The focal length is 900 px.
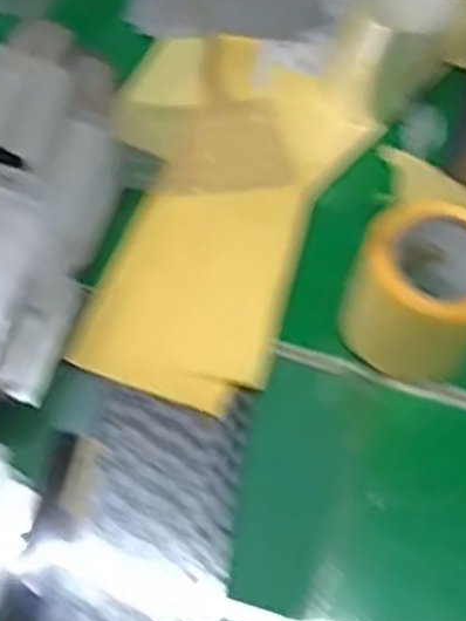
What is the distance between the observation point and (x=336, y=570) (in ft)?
2.228

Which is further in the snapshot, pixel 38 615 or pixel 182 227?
pixel 182 227

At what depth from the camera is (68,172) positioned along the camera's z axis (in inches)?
30.45

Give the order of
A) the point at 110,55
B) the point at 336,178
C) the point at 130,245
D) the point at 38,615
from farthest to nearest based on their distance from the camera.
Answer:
the point at 110,55 > the point at 336,178 > the point at 130,245 > the point at 38,615

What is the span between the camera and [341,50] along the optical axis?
881 mm

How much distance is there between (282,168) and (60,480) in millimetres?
381

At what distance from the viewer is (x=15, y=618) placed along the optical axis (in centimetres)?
61.0

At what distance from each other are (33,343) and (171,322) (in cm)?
14.2

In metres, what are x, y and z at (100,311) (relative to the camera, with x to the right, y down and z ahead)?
(-0.113, 0.001, 0.759)

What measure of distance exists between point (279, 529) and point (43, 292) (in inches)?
10.21

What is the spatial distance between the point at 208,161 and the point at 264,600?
41.5cm

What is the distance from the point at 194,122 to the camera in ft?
2.891

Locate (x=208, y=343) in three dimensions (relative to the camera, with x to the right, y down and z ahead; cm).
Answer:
(-2.1, 2.9, 75.8)

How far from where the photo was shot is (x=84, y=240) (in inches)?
30.63

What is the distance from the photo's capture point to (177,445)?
71.6 centimetres

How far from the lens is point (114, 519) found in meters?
0.669

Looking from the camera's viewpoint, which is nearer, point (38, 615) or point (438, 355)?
point (38, 615)

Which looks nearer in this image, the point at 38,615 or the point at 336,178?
the point at 38,615

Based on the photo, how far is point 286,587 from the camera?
660 millimetres

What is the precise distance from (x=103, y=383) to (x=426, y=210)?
0.962ft

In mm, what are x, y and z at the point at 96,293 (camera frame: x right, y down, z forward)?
(-118, -14, 768)

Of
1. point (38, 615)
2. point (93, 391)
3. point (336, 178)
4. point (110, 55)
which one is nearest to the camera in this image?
point (38, 615)

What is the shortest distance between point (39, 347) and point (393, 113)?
463 mm
